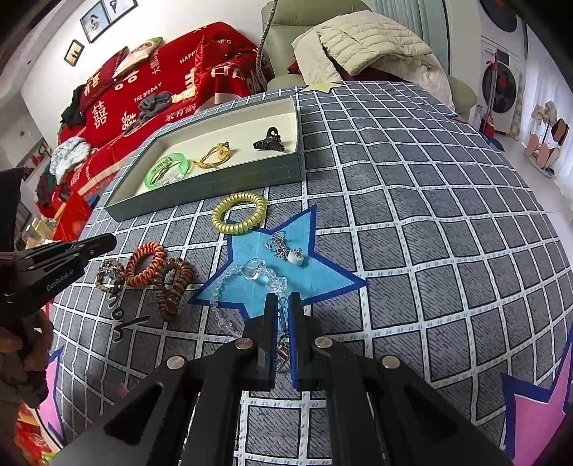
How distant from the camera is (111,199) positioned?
0.268m

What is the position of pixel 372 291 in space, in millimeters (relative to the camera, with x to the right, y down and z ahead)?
(64, 32, 141)

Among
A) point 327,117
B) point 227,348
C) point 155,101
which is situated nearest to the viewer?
point 227,348

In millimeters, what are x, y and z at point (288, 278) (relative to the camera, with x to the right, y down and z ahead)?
(6, 25, 163)

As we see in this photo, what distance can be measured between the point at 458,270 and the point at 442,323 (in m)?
0.046

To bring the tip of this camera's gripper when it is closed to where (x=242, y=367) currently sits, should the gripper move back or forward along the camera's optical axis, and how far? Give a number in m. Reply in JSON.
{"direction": "back", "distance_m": 0.063}

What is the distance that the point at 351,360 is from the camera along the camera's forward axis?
0.063 meters

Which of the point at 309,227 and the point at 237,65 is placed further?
the point at 237,65

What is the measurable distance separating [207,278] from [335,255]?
0.107 metres

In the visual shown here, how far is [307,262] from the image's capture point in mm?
167

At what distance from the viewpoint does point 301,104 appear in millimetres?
366

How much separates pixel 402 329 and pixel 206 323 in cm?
14.1

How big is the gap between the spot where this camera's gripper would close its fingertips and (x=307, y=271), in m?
0.042

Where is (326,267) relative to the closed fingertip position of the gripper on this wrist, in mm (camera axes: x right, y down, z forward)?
(33, -20, 31)

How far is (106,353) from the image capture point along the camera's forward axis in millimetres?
153

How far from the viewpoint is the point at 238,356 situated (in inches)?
2.64

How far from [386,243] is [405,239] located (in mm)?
17

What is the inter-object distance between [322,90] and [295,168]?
34.0 centimetres

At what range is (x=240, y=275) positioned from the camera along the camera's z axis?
6.82 inches

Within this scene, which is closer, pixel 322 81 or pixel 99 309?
pixel 99 309

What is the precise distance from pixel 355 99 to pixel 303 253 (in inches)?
14.02

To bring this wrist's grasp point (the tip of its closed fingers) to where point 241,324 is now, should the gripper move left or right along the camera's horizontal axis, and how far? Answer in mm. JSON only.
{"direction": "left", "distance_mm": 29}

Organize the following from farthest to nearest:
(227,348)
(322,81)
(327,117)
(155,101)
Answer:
(155,101)
(322,81)
(327,117)
(227,348)

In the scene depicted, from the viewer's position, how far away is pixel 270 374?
2.48 inches

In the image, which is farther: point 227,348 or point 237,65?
point 237,65

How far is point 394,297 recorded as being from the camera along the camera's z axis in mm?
134

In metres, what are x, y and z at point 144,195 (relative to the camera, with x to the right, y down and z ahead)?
(-0.169, -0.062, 0.232)
